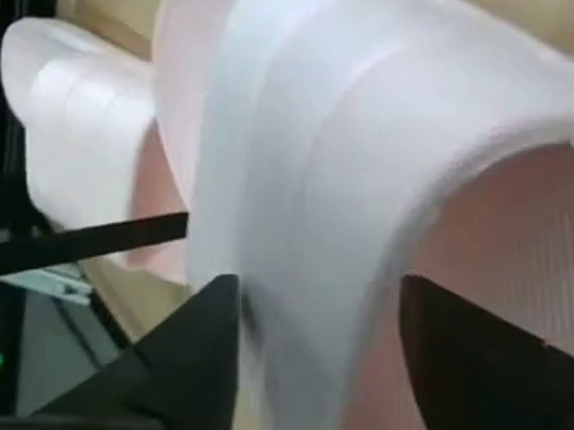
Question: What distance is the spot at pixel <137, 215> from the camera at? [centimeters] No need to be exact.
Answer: 27 centimeters

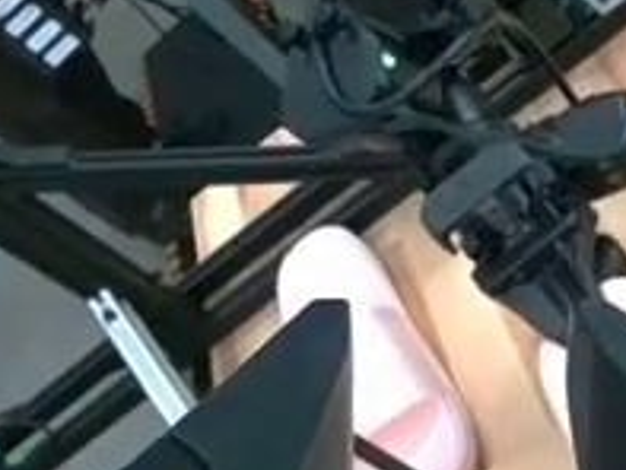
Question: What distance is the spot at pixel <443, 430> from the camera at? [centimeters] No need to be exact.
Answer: 60 centimeters

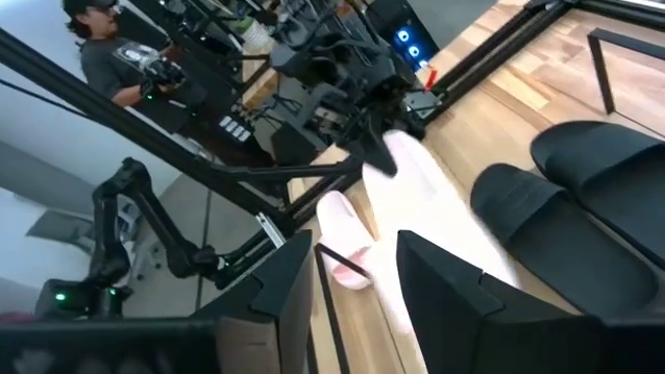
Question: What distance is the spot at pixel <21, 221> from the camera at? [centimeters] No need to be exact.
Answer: 307 centimeters

